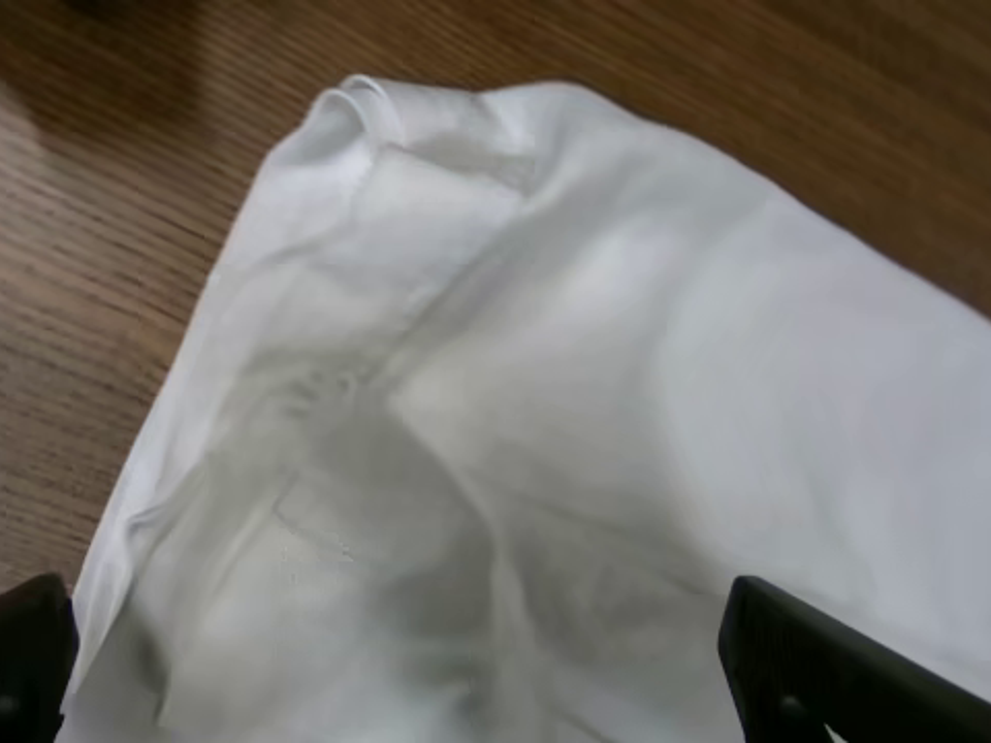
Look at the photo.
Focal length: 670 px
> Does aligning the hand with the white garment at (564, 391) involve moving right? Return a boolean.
True
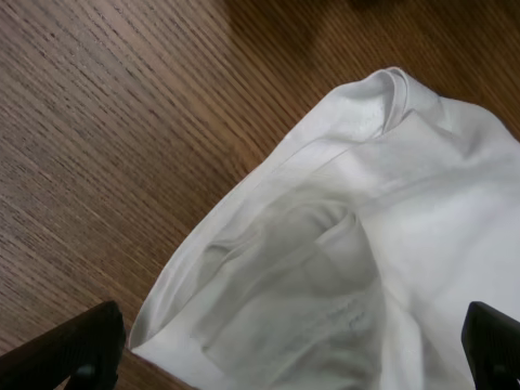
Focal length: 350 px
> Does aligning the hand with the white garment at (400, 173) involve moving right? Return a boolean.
True
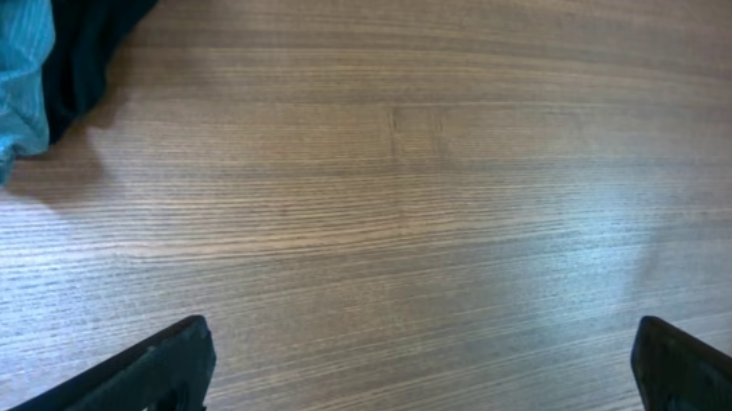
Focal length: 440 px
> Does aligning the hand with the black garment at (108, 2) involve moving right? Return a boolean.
False
